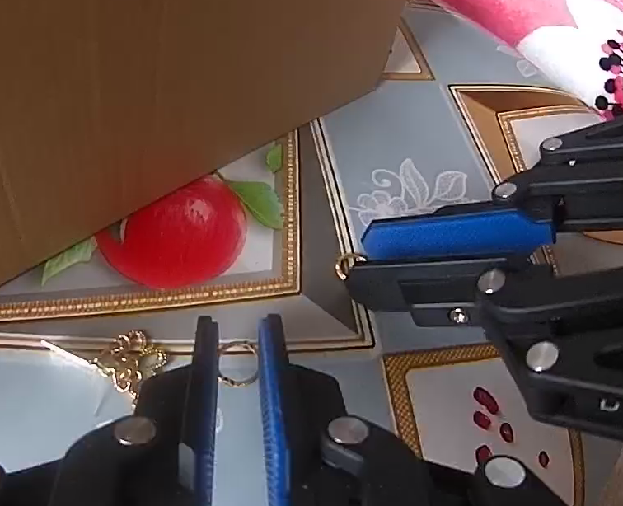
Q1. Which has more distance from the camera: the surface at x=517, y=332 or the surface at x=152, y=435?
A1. The surface at x=517, y=332.

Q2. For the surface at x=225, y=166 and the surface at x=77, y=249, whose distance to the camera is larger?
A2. The surface at x=225, y=166.

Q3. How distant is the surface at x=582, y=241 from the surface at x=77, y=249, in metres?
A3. Around 0.197 m.

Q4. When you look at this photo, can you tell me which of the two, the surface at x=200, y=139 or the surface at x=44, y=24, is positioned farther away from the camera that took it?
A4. The surface at x=200, y=139.

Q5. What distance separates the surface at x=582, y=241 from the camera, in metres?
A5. Around 0.198 m.

